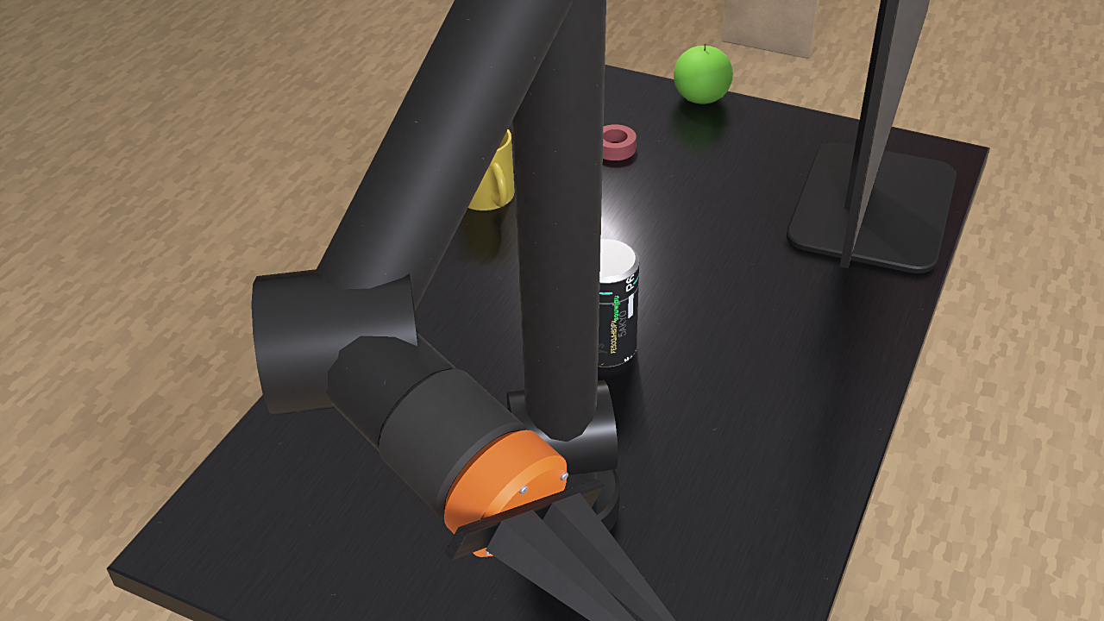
1. Please report the distance between the lens and the spot at pixel column 755, row 47. (in cm) Round it. Format: JSON
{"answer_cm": 307}
2. Is the spot at pixel column 212, row 157 less than 600 cm from the camera? Format: JSON
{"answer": true}
3. Work out how far the monitor at column 901, row 179 is from the camera's viewpoint. (in cm) Round it. Format: JSON
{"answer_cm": 142}
4. Measure how far the spot at pixel column 610, row 364 and the monitor at column 901, row 179 are from each other. (in cm) Round it. Format: JSON
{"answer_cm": 48}
